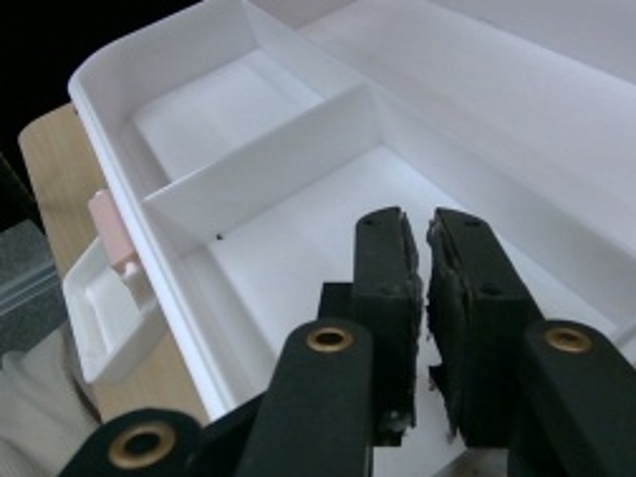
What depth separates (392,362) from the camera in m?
0.076

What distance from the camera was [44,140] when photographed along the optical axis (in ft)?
1.542

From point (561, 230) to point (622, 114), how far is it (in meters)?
0.063

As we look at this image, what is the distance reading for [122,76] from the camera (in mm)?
229

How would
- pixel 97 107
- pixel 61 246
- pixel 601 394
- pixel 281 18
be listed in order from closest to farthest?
pixel 601 394, pixel 97 107, pixel 281 18, pixel 61 246

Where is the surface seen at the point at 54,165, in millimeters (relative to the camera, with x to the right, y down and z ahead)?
(-200, -56, 437)

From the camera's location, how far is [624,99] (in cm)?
16.2

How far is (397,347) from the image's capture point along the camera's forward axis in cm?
7.5

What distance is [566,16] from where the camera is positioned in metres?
0.176

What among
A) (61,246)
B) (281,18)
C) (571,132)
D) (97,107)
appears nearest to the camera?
(571,132)

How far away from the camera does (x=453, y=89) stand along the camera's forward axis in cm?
19.1

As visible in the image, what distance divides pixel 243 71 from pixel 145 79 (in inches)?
1.59

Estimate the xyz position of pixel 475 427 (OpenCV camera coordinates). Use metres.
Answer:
(0.021, 0.026, 0.073)

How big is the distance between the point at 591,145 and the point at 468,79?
0.182ft

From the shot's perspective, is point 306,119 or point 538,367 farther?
point 306,119

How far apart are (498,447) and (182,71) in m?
0.211

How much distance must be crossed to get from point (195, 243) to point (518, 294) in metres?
0.116

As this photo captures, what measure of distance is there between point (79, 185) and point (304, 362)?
385 mm

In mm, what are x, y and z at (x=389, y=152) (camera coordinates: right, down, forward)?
(24, -28, 177)

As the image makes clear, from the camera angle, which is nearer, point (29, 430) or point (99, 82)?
point (99, 82)

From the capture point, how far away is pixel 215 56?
0.241m

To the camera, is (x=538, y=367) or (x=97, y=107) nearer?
(x=538, y=367)

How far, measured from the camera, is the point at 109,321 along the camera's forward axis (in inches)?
5.82
